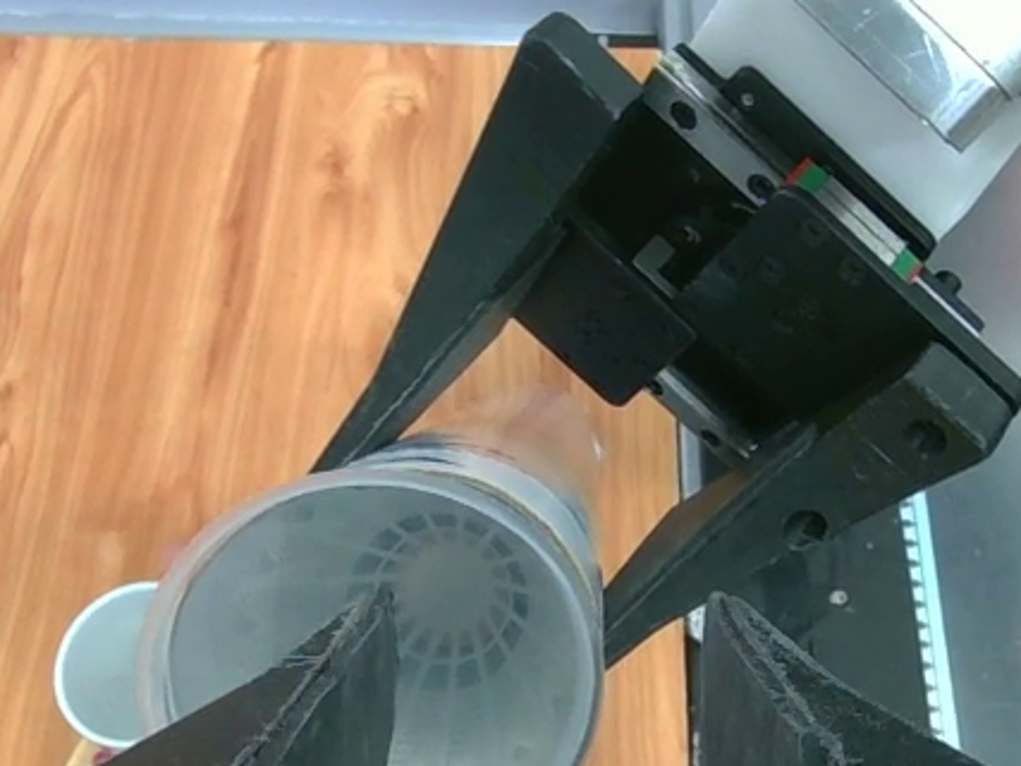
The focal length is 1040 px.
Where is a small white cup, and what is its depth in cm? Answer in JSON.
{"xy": [101, 666], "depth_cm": 43.3}
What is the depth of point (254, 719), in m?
0.10
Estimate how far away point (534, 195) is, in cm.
19.4
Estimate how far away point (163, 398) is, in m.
0.57
